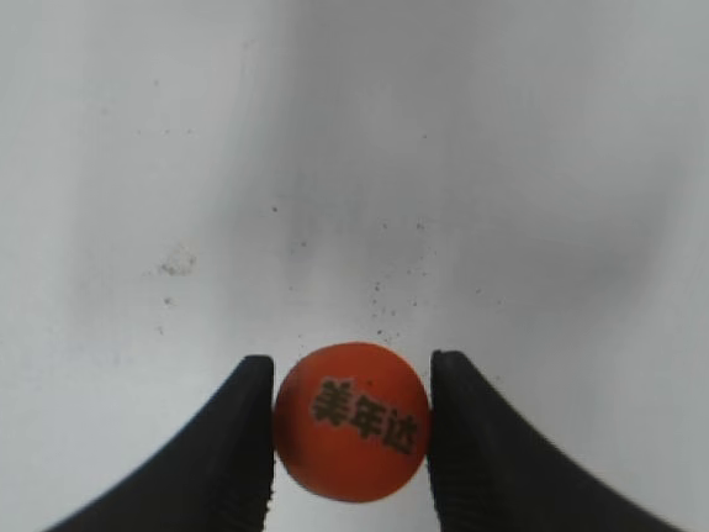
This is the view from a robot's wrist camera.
The width across the cap works out to three centimetres.
From where the picture was taken, the cap is about ten centimetres away.
